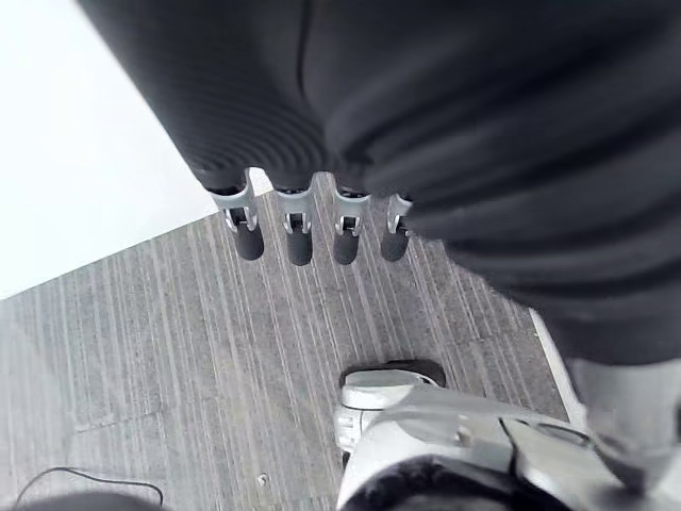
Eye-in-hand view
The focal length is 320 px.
Depth of the surface at x=555, y=282 from the viewer? Answer in a sentence. Answer: The camera is 2.9 in from the surface at x=555, y=282.
Straight-line distance, the surface at x=628, y=468 to the surface at x=17, y=308? Tell me briefly. Answer: Estimated: 48.4 in.
Please identify which of the surface at x=530, y=430 and the surface at x=225, y=274 is nearest the camera. Tell me briefly. Answer: The surface at x=530, y=430, I think.
How far away does the surface at x=628, y=468 sit from the point where this was shot? Answer in a sentence. Answer: The depth is 4.0 in.
Say the depth of the surface at x=545, y=351. Tell me briefly. Answer: About 21.0 in from the camera.
Is the surface at x=26, y=104 nearer the camera than the surface at x=17, y=308 is? (Y/N) Answer: Y
Could you work out the distance between the surface at x=26, y=104 and the surface at x=545, y=351? Answer in a sentence. Answer: I'd say 31.2 in.
